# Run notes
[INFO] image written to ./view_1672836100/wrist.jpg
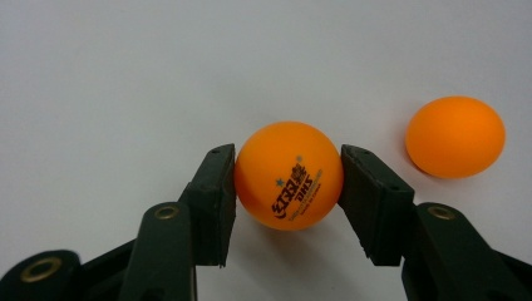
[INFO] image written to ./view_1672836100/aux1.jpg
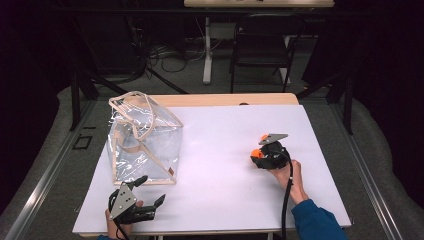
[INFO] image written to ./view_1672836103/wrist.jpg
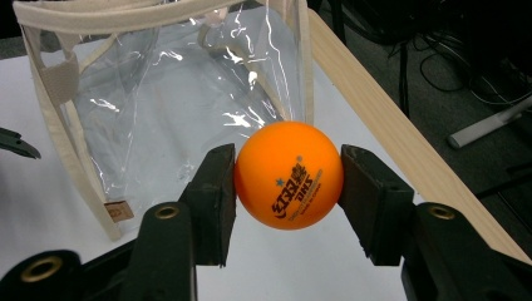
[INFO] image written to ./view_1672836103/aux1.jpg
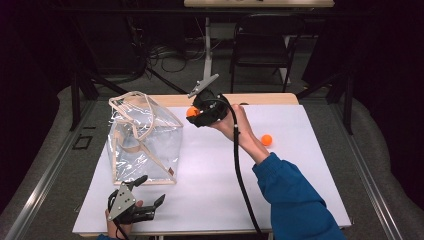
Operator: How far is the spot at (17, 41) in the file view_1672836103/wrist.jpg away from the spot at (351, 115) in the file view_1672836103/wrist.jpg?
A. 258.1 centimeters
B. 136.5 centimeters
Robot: B
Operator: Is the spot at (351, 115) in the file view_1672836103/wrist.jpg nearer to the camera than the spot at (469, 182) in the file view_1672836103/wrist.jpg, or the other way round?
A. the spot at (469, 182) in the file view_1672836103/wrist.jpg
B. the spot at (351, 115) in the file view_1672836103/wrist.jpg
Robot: B
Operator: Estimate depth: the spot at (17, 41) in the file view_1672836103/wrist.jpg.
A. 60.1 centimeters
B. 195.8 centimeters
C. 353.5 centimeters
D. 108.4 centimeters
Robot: D
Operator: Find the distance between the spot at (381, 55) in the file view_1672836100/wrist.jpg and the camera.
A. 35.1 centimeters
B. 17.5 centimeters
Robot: B
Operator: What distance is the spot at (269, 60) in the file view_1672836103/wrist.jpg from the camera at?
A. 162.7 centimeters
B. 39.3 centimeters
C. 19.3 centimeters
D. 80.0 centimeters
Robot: B
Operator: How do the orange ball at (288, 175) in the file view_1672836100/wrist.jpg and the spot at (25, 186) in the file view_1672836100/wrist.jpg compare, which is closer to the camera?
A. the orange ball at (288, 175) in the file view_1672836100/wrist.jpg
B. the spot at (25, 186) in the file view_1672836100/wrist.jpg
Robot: A
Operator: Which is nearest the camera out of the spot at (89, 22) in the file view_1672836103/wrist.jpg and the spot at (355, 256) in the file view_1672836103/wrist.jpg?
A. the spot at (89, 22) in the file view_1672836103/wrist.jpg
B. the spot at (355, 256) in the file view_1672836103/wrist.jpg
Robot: A
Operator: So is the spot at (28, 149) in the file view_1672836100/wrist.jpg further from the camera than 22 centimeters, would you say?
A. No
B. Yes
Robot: A
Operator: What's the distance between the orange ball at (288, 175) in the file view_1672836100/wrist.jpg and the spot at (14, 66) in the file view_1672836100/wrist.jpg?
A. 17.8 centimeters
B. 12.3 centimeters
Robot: A
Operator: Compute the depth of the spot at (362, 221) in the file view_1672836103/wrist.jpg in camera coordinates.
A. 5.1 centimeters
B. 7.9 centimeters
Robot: B
